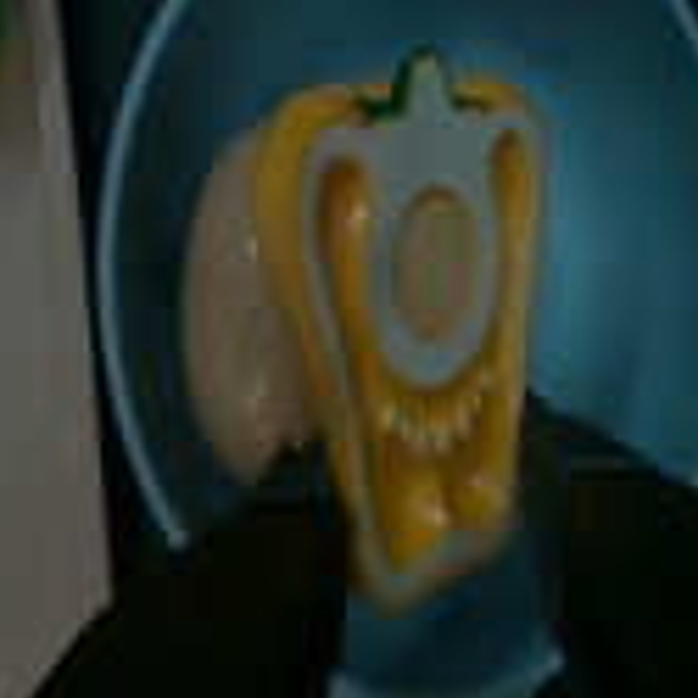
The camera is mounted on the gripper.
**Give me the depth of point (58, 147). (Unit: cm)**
19.7 cm

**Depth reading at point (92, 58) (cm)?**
21.0 cm

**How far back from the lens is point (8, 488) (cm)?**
20.7 cm

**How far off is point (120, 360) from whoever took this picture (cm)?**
16.1 cm

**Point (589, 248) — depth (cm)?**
20.2 cm

